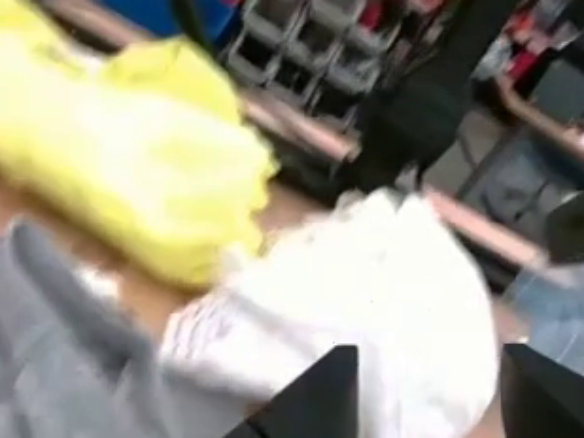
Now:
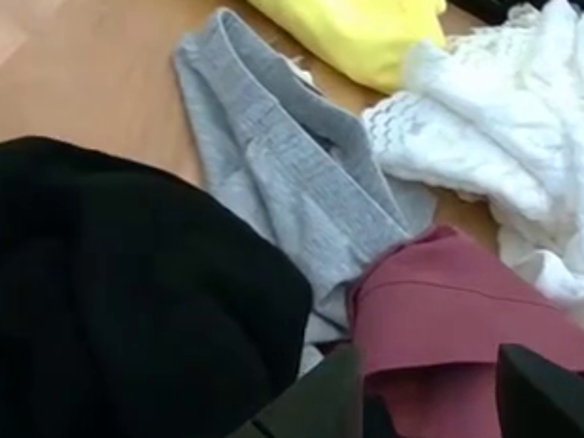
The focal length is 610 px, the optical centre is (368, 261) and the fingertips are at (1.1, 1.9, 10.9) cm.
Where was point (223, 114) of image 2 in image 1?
[0, 335]
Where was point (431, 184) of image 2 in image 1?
[236, 393]
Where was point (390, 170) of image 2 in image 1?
[193, 379]
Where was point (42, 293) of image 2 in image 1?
out of view
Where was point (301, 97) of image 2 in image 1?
[89, 315]
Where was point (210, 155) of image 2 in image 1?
out of view
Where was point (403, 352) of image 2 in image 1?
out of view
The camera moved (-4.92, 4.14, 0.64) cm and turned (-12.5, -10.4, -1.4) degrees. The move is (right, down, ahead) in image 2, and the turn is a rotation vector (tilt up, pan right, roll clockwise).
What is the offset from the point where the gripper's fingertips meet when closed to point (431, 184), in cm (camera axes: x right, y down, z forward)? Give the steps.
Same point in image 1: (236, 393)
Lens distortion: small
With the camera's turn undone = (236, 393) rotated by (12.5, 10.4, 1.4) degrees = (349, 254)
Shift in x = 349 - 431 = -82 px
Pixels from centre = 349 - 368 = -19 px
Depth = (focal length · move right - pixels from centre · move ahead) / shift = (610 · (-4.92) - (-19) · 0.64) / (-82) = (-3001.2 - (-12.16)) / (-82) = -2989.04 / (-82) = 36.5 cm
Right of the camera = (x - centre x) · depth / focal length = (431 - 368) · 36.5 / 610 = 3.8 cm
Down from the camera = (y - centre y) · depth / focal length = (184 - 261) · 36.5 / 610 = -4.6 cm
Offset = (right, down, depth) - fingertips = (3.8, -4.6, 36.5) - (1.1, 1.9, 10.9) = (2.7, -6.5, 25.6) cm
Would closing now pinch that exact spot? no
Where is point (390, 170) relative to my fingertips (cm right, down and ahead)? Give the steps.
Same point in image 1: (193, 379)
Lens distortion: small
With the camera's turn undone = (193, 379) rotated by (12.5, 10.4, 1.4) degrees = (309, 240)
Shift in x = 309 - 390 = -81 px
Pixels from centre = 309 - 368 = -59 px
Depth = (focal length · move right - pixels from centre · move ahead) / shift = (610 · (-4.92) - (-59) · 0.64) / (-81) = (-3001.2 - (-37.76)) / (-81) = -2963.44 / (-81) = 36.6 cm
Right of the camera = (x - centre x) · depth / focal length = (390 - 368) · 36.6 / 610 = 1.3 cm
Down from the camera = (y - centre y) · depth / focal length = (170 - 261) · 36.6 / 610 = -5.5 cm
Offset = (right, down, depth) - fingertips = (1.3, -5.5, 36.6) - (1.1, 1.9, 10.9) = (0.2, -7.4, 25.7) cm
Would closing now pinch that exact spot? no
